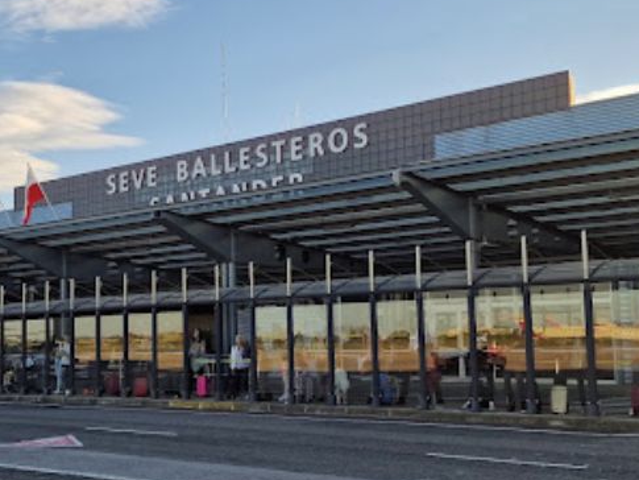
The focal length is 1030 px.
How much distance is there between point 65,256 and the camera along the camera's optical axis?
34.3m

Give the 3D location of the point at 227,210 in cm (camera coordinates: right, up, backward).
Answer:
(-239, 77, -2655)

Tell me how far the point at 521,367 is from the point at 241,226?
1054cm

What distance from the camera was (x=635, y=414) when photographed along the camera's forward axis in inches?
731

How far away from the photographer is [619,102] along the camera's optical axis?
22.8m

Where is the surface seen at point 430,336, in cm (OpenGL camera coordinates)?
(241, -211, -2249)

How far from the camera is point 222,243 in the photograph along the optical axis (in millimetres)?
28921

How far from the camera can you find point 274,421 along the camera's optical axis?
798 inches

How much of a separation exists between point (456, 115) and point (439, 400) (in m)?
11.6

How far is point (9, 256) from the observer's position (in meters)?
36.7

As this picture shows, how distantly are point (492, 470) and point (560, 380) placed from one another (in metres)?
8.11

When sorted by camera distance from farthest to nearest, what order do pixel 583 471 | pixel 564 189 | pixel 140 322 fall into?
pixel 140 322
pixel 564 189
pixel 583 471

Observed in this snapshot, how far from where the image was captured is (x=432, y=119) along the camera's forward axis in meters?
31.6

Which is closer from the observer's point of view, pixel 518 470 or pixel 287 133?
pixel 518 470

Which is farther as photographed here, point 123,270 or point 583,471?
point 123,270

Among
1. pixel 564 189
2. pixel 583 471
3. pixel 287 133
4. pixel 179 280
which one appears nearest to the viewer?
pixel 583 471

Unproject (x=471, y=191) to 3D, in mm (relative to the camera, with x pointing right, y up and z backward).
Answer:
(3476, 1104, -23661)

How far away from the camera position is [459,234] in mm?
24320

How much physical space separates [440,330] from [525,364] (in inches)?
89.9

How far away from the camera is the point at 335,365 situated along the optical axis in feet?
76.7

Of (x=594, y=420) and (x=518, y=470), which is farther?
(x=594, y=420)

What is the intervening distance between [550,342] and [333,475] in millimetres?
9712

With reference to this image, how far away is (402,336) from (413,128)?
35.7 feet
